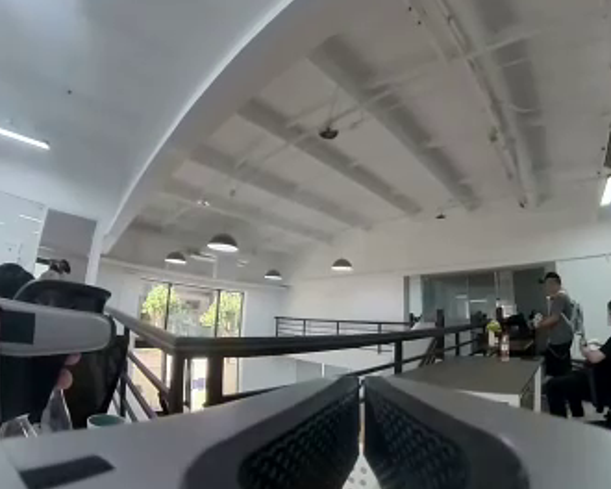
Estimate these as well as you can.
- farther from camera (the point at 356,82 vs the point at 352,282): The point at 352,282
- farther from camera (the point at 487,23 vs the point at 432,188): The point at 432,188
- farther from camera (the point at 186,330 vs the point at 236,156): The point at 186,330
